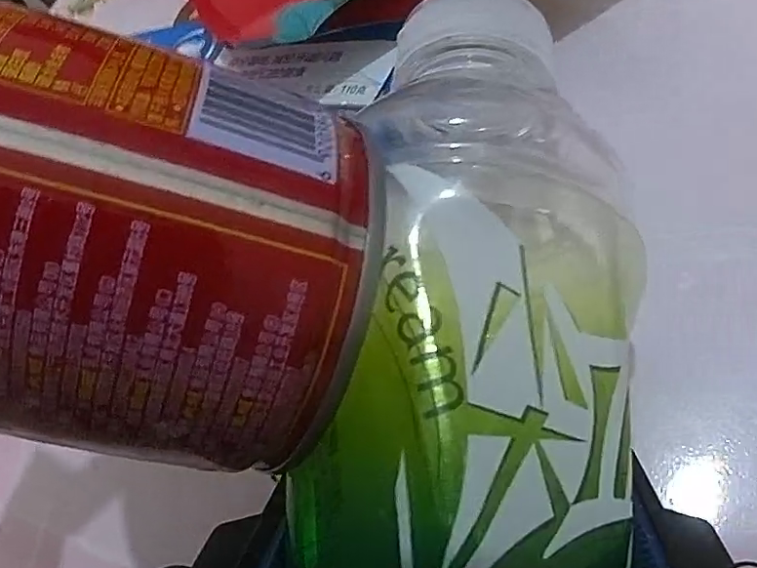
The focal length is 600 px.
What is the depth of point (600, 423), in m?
0.086
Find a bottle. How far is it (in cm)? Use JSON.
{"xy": [460, 505], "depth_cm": 7.5}
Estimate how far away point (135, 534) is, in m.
0.159
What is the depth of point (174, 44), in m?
0.201
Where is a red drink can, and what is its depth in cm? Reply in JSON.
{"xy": [0, 214], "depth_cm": 5.5}
